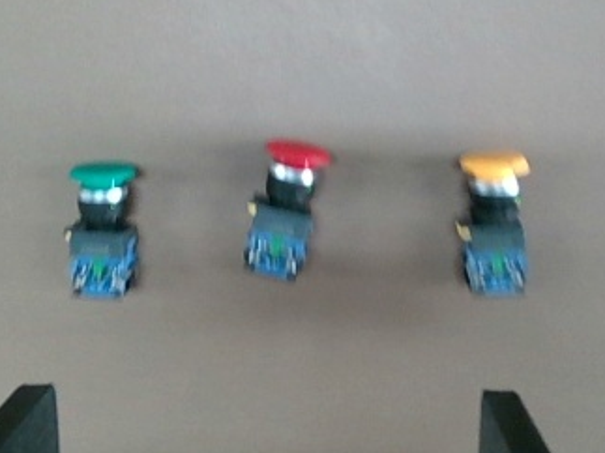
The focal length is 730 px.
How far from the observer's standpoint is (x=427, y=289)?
45.8 cm

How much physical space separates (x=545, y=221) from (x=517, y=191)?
1.05 inches

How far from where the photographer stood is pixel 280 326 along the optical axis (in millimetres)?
469

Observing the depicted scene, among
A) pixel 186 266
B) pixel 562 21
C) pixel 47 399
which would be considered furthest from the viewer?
pixel 186 266

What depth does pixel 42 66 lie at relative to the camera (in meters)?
0.443

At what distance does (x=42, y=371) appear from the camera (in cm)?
48.6

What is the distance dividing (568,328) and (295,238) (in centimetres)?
18.2

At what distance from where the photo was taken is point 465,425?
0.475 m

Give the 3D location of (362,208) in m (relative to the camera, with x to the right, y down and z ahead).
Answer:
(0.037, -0.012, 0.450)

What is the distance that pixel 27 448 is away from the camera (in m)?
0.141

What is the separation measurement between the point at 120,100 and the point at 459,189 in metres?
0.216

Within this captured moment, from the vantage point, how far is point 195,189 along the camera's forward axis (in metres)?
0.454

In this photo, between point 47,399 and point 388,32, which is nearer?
point 47,399

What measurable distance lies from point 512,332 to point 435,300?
2.07 inches

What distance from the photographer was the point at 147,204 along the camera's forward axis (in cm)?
45.8

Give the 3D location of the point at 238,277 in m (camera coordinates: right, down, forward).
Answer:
(-0.040, 0.031, 0.464)

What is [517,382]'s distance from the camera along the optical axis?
467 mm

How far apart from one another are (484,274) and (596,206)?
0.085 metres

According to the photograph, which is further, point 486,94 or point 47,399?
point 486,94

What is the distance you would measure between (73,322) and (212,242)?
105 millimetres

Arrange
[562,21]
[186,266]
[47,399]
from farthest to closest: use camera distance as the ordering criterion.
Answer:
[186,266], [562,21], [47,399]

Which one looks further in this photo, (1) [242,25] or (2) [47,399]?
(1) [242,25]

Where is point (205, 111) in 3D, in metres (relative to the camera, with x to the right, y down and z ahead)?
(-0.060, -0.071, 0.443)
